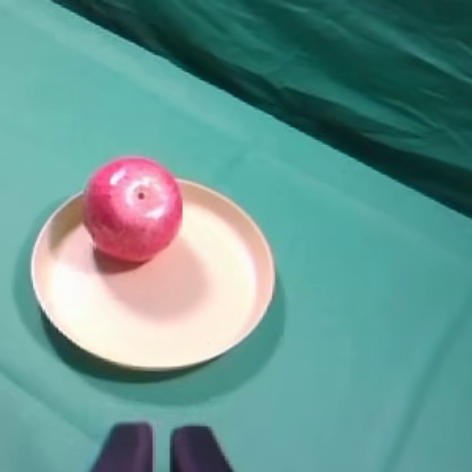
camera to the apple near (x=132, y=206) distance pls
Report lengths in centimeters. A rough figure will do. 54 centimeters
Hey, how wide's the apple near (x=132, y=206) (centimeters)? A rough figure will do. 7 centimeters
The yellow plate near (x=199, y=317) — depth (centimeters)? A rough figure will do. 58 centimeters
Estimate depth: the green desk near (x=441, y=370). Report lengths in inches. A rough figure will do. 22 inches
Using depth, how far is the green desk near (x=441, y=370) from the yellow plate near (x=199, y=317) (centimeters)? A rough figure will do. 18 centimeters
